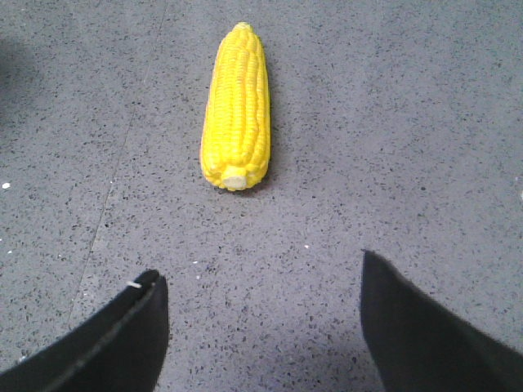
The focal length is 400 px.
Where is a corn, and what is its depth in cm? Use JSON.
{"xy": [234, 150], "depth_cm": 27.2}
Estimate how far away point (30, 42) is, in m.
0.403
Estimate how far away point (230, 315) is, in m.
0.252
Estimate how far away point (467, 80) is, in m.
0.372
